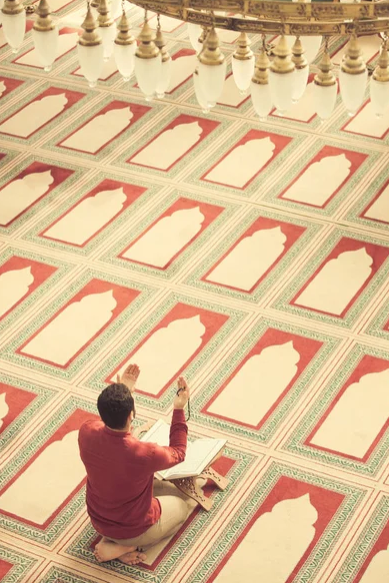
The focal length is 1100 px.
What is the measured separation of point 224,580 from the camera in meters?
4.53

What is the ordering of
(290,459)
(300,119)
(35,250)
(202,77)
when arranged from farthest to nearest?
(300,119) → (35,250) → (290,459) → (202,77)

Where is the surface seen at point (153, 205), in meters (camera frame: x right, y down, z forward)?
(-0.26, -0.54, 6.90)

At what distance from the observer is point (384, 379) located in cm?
551

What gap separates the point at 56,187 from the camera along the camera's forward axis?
7.14 m

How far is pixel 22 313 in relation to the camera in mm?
6028

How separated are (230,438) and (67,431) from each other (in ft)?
2.57

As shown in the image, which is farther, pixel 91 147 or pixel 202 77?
pixel 91 147

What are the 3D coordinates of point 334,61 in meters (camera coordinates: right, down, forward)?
(1.09, -1.80, 8.56)

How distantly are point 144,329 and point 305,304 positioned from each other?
904mm

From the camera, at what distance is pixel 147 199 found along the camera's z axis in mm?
6962

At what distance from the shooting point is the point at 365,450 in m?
5.13

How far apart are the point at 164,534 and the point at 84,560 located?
1.16ft

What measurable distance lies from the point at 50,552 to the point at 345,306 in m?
2.23

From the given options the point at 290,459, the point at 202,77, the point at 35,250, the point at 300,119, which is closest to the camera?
the point at 202,77

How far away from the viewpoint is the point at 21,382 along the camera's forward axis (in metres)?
5.57

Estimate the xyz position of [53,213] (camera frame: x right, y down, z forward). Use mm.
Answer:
(-884, -492, 6876)

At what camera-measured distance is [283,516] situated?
4.81 metres

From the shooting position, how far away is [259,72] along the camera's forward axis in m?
3.24

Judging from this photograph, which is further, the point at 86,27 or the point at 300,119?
the point at 300,119

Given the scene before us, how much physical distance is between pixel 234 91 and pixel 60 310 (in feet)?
9.44

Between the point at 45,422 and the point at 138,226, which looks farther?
the point at 138,226

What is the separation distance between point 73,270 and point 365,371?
72.4 inches
